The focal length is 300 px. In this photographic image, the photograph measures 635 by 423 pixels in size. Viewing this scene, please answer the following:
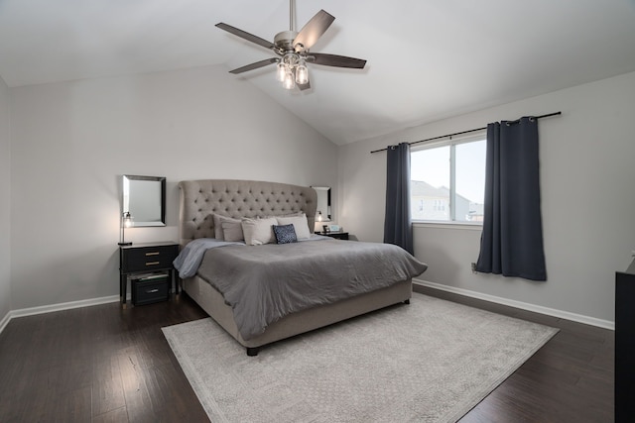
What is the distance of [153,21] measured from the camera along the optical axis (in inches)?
113

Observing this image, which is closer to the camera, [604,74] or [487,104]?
[604,74]

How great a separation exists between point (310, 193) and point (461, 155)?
2.50 metres

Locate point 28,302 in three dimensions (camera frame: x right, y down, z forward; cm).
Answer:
(-312, 99, 329)

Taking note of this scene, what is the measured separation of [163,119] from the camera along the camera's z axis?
4117mm

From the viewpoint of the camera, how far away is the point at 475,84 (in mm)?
3521

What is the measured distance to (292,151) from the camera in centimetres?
544

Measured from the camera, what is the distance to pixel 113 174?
377 centimetres

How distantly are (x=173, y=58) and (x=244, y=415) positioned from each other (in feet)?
13.1

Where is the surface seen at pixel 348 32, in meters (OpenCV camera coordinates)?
(0.34, -1.95, 3.30)

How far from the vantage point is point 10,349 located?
248 centimetres

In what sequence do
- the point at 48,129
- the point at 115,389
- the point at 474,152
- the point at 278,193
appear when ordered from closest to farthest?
the point at 115,389 → the point at 48,129 → the point at 474,152 → the point at 278,193

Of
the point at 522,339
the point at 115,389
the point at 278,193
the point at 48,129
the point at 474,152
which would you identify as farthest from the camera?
the point at 278,193

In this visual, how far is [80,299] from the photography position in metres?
3.57

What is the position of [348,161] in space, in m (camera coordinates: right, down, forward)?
(0.60, -0.95, 5.84)

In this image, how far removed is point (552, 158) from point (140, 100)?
196 inches

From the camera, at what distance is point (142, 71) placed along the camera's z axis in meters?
3.93

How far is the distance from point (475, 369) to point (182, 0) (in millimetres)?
3864

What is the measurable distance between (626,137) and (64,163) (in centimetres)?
585

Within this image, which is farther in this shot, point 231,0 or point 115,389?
point 231,0

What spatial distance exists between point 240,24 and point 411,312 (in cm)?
379

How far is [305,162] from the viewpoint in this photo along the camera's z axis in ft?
18.4

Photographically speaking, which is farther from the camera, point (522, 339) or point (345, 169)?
point (345, 169)
